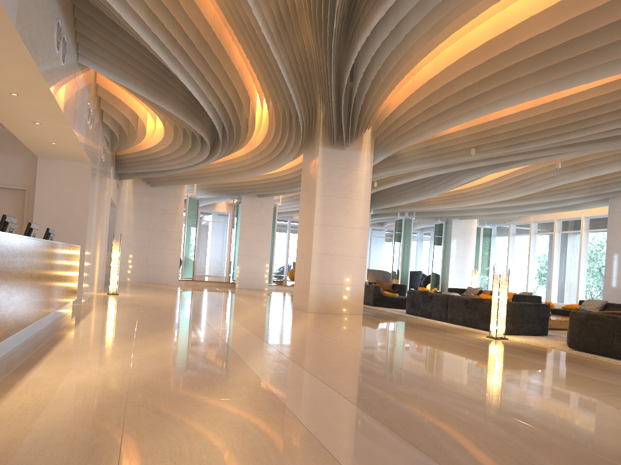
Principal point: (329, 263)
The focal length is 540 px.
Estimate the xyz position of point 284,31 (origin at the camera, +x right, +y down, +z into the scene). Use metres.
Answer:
(-0.54, -2.82, 6.54)

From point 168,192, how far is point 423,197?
9269 millimetres

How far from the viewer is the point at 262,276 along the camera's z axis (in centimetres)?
2071

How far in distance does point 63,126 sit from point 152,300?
213 inches

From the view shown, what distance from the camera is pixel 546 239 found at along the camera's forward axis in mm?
21621

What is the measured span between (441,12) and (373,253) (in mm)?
24851

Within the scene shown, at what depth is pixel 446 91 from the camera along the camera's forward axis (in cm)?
840

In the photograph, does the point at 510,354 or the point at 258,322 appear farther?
the point at 258,322

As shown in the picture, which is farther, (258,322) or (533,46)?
(258,322)

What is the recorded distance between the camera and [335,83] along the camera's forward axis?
8.19 m

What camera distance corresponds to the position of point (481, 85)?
7875 millimetres

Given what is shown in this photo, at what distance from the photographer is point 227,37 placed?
300 inches

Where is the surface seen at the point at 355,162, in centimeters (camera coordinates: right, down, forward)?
(57, -219, 1163)

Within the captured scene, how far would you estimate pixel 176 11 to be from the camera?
6.31 meters

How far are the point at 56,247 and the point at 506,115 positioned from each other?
300 inches

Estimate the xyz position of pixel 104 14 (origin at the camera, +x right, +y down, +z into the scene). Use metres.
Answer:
(-2.93, -3.24, 6.99)

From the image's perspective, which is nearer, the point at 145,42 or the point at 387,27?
the point at 387,27

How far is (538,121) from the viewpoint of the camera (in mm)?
9417

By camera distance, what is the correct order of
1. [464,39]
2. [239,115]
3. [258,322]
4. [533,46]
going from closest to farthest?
1. [533,46]
2. [464,39]
3. [258,322]
4. [239,115]

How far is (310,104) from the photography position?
31.2ft

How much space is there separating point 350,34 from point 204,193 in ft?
51.5

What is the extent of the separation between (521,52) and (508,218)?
17.4 meters

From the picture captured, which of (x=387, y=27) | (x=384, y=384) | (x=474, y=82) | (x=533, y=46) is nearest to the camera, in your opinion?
(x=384, y=384)
